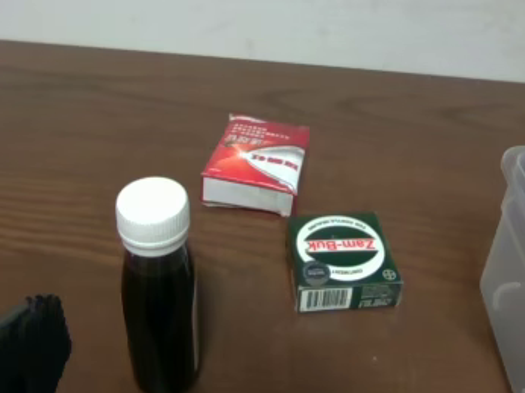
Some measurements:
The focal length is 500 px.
[request] fingertips—the dark green Zam-Buk box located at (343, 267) distance?
a) 10.4cm
b) 20.7cm
c) 41.1cm
d) 5.3cm
[reply] b) 20.7cm
[request] Under 27cm from my fingertips to the bottle?
a) Yes
b) No
[reply] a) Yes
